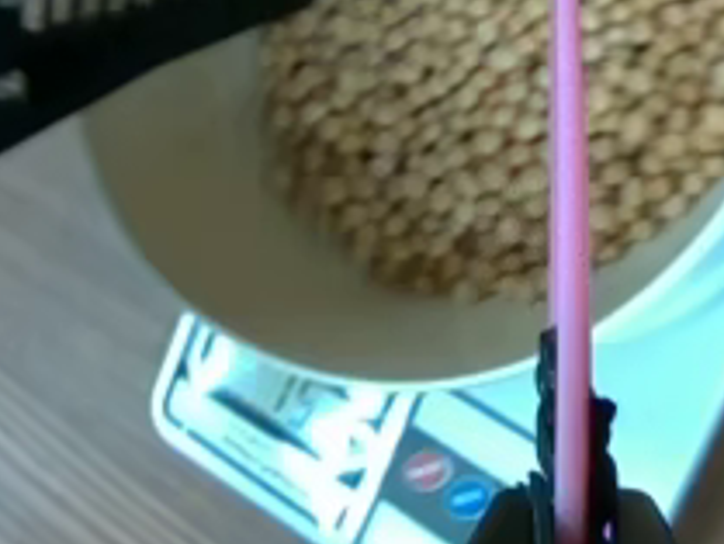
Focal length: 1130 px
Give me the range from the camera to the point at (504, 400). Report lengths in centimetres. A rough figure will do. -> 29 centimetres
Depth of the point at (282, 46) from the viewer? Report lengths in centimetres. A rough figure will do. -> 29 centimetres
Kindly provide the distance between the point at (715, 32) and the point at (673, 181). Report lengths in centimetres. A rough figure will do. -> 3 centimetres
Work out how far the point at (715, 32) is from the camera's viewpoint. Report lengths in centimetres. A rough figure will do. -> 24 centimetres
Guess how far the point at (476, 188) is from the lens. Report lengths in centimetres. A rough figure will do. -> 26 centimetres
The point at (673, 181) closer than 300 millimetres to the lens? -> Yes
